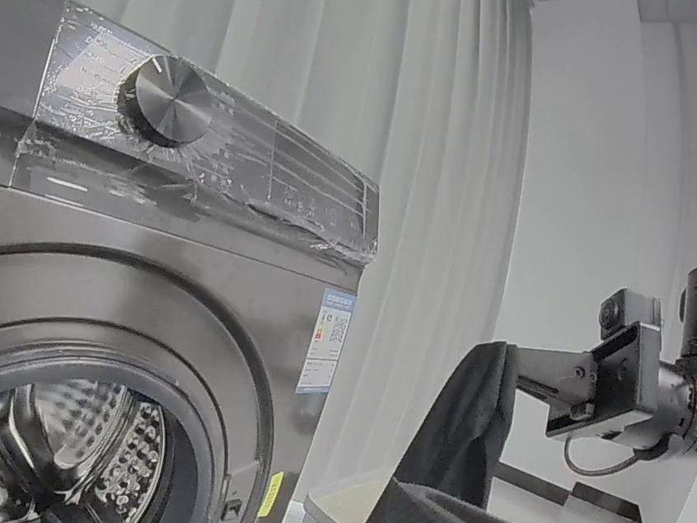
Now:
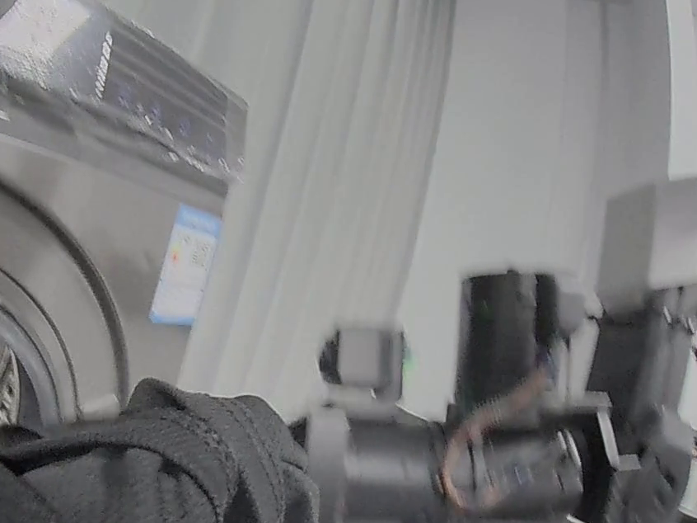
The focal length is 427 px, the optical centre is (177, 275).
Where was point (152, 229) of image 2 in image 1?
[302, 312]
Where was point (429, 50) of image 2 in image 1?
[510, 89]
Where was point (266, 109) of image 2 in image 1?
[362, 165]
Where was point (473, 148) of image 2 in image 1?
[558, 187]
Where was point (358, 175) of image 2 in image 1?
[448, 223]
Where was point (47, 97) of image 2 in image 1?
[228, 204]
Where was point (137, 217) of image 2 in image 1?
[290, 303]
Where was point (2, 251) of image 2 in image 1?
[180, 341]
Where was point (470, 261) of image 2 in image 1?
[558, 304]
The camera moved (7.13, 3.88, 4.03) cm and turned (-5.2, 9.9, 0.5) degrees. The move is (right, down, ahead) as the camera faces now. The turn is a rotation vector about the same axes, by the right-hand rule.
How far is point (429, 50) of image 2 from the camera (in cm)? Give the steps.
Match in image 1: (510, 89)
Lens distortion: too large to triangulate
Depth ≈ 190.5 cm
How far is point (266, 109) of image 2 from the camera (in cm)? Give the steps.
Match in image 1: (362, 165)
Lens distortion: too large to triangulate
Depth ≈ 110.1 cm
